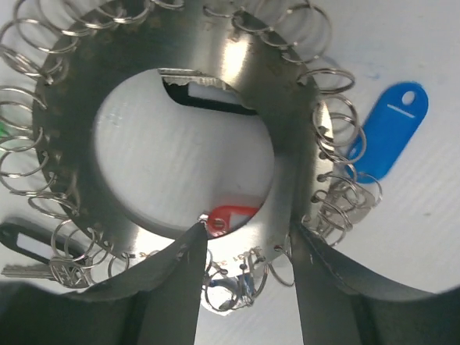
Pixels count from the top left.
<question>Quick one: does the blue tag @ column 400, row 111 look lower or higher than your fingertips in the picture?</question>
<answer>higher</answer>
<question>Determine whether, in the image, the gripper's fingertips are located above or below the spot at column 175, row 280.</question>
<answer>above</answer>
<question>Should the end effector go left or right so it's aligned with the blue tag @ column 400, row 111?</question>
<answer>right</answer>
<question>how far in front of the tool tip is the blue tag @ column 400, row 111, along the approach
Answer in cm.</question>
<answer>approximately 3.2 centimeters</answer>
